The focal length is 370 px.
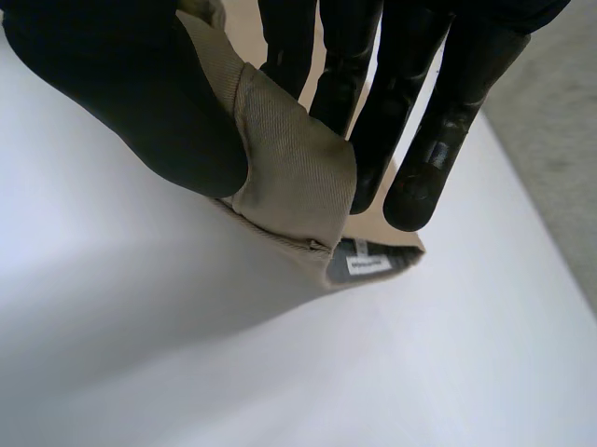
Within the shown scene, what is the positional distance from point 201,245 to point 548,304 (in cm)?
61.5

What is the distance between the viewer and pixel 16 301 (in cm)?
21.0

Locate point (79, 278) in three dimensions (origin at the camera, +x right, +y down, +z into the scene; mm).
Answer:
(-136, 37, 230)

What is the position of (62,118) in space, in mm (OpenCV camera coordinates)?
(-168, -74, 263)

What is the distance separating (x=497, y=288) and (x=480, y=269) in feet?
0.136

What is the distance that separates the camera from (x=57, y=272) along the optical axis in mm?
225

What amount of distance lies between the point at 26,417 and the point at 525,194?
82.4cm

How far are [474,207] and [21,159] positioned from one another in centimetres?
60.1

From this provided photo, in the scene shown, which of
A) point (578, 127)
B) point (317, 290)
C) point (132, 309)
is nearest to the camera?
point (132, 309)

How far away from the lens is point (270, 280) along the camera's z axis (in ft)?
1.019

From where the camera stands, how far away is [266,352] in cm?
28.0

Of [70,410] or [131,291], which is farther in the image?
[131,291]

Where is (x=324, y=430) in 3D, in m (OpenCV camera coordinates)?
(0.022, 0.163, 0.282)

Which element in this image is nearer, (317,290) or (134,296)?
(134,296)

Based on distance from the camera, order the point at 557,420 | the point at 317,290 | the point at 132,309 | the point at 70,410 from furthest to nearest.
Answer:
the point at 557,420
the point at 317,290
the point at 132,309
the point at 70,410

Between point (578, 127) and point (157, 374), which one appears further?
point (578, 127)

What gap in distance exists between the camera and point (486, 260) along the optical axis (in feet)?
1.801

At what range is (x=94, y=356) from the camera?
0.719 ft

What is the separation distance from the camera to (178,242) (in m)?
0.274

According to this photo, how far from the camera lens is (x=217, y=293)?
27.6 centimetres

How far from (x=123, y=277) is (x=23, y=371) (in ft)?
0.234

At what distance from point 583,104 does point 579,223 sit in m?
0.213

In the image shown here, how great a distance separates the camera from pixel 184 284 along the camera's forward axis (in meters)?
0.264
